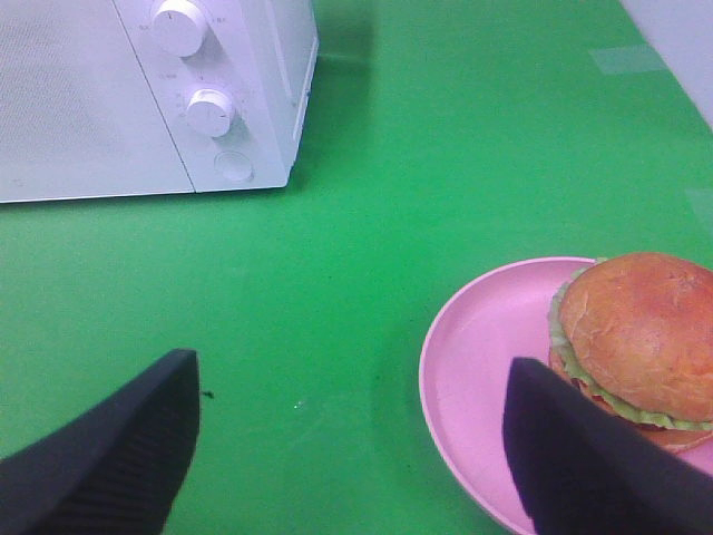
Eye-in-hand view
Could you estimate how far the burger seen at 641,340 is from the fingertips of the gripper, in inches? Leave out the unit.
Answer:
9
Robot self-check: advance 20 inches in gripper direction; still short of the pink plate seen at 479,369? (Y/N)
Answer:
N
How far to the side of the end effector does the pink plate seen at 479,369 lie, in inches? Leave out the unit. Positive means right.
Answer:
4
